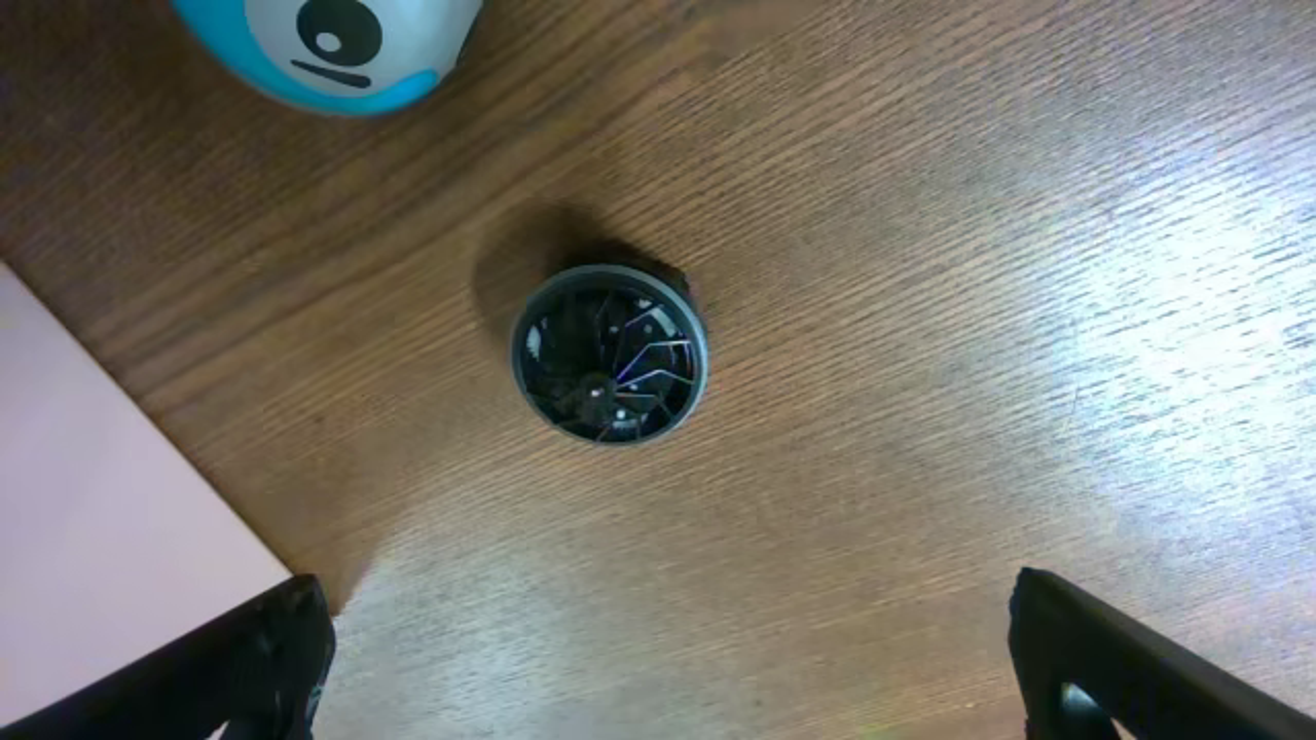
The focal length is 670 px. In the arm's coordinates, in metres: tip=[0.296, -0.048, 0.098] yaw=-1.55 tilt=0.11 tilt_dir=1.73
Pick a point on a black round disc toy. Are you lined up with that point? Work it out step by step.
Black round disc toy: pixel (609, 346)
Where the gripper would land: (689, 361)
Offset right in the image: about -0.021 m
Offset up in the image: about 0.004 m
Image right, in the arm's axes = (cos(yaw), sin(yaw)) = (cos(-1.55), sin(-1.55)) = (0.021, -1.000)
Image up, in the arm's axes = (-sin(yaw), cos(yaw)) = (1.000, 0.021)
Move = offset right * image right + offset up * image up = -0.021 * (0.021, -1.000) + 0.004 * (1.000, 0.021) = (0.004, 0.021) m
New position = tip + move = (0.296, -0.048) + (0.004, 0.021) = (0.300, -0.027) m
Length of the move = sqrt(0.004^2 + 0.021^2) = 0.021 m
Lined up (within 0.02 m)? 0.021 >= 0.02, so no
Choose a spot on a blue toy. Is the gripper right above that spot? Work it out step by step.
Blue toy: pixel (350, 58)
Where the gripper would land: (689, 361)
Offset right in the image: about -0.063 m
Offset up in the image: about 0.071 m
Image right, in the arm's axes = (cos(yaw), sin(yaw)) = (cos(-1.55), sin(-1.55)) = (0.021, -1.000)
Image up, in the arm's axes = (-sin(yaw), cos(yaw)) = (1.000, 0.021)
Move = offset right * image right + offset up * image up = -0.063 * (0.021, -1.000) + 0.071 * (1.000, 0.021) = (0.070, 0.064) m
New position = tip + move = (0.296, -0.048) + (0.070, 0.064) = (0.366, 0.016) m
Length of the move = sqrt(0.070^2 + 0.064^2) = 0.095 m
Lined up (within 0.02 m)? 0.095 >= 0.02, so no
